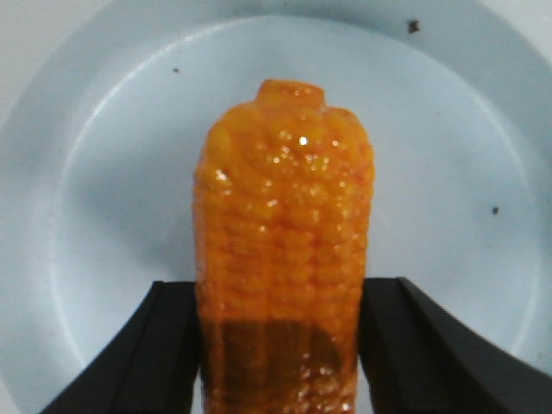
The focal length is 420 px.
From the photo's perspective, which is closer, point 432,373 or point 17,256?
point 432,373

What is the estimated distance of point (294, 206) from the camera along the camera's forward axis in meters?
0.089

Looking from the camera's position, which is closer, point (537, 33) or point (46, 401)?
point (537, 33)

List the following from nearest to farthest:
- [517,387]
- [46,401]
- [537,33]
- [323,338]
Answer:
[517,387]
[323,338]
[537,33]
[46,401]

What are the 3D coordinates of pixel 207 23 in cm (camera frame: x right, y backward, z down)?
(-2.0, -12.8, -5.2)

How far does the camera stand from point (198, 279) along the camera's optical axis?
97 millimetres

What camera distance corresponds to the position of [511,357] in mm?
76

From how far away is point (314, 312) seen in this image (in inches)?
3.68

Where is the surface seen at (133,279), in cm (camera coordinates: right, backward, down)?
(-4.6, -14.1, 2.7)

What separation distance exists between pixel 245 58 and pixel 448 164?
7.0 centimetres

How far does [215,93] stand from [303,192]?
0.187 feet

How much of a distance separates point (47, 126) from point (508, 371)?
138 mm

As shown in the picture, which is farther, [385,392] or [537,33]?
[537,33]

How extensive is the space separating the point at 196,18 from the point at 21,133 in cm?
6.7

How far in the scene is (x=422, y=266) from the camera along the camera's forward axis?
13.6 cm

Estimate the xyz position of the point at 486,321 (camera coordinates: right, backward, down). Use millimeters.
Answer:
(68, -137, 40)

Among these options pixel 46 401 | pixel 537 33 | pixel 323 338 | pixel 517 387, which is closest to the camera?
pixel 517 387

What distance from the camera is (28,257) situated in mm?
139

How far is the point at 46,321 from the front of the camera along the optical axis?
0.466ft

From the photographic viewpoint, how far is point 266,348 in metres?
0.093

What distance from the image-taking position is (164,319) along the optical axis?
0.092 meters

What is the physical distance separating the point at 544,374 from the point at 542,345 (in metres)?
0.078

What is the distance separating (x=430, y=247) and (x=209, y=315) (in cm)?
7.6
